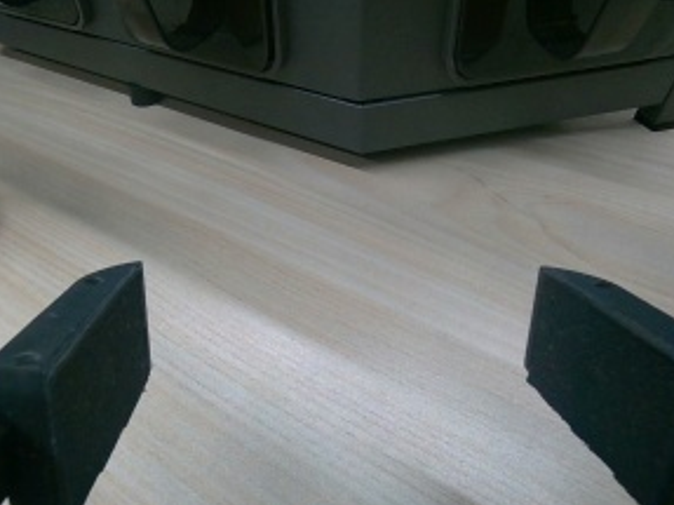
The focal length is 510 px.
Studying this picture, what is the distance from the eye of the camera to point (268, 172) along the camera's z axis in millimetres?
173

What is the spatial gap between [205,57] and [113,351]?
0.13 m

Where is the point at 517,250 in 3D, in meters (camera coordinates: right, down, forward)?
(0.049, -0.001, 0.146)

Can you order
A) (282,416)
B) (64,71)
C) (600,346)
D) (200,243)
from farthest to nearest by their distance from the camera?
(64,71)
(200,243)
(282,416)
(600,346)

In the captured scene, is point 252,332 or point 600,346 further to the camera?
point 252,332

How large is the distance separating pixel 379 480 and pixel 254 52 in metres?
0.12

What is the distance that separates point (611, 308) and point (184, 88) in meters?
0.17

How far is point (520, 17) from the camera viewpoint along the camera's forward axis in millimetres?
145

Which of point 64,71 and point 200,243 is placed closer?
point 200,243

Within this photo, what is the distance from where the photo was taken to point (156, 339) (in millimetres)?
122

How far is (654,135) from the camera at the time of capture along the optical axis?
18.9cm

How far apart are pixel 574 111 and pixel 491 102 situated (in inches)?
1.28

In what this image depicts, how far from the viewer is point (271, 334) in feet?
0.41

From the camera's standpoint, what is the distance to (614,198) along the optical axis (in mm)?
163

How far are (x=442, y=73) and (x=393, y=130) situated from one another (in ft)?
0.07

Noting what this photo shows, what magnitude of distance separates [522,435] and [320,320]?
0.166 feet

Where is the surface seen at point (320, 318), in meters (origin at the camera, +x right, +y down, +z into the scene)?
(-0.004, 0.016, 0.127)

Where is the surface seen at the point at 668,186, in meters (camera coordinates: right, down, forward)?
(0.102, -0.020, 0.167)

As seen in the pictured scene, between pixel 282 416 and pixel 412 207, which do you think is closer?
pixel 282 416

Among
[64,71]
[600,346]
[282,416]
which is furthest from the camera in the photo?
[64,71]

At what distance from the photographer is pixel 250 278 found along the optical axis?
0.14 metres

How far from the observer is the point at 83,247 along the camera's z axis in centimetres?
14.5

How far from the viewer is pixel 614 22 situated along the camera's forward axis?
129mm
